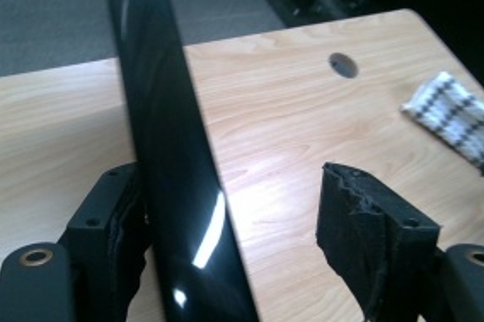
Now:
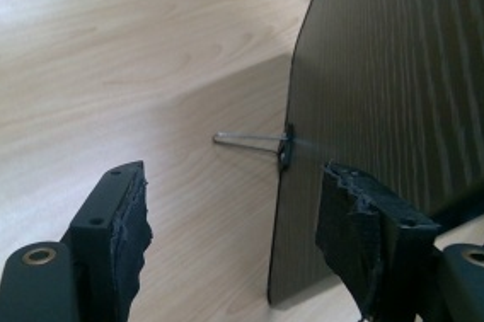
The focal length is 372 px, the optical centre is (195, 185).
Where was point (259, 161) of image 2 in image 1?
hidden
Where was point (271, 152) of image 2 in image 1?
hidden
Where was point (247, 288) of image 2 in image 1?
out of view
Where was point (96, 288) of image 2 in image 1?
on the gripper
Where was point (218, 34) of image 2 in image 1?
hidden
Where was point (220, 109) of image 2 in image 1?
hidden
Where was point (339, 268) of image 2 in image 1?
on the gripper
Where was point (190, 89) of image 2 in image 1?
hidden
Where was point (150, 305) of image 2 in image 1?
out of view
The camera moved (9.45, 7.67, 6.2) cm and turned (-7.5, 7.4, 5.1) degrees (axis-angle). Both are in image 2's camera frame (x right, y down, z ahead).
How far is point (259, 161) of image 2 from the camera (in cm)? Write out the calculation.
Same point in image 1: hidden, so can't triangulate
Depth ≈ 36.4 cm
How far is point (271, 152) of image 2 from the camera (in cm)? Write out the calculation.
Same point in image 1: hidden, so can't triangulate
Depth ≈ 37.3 cm
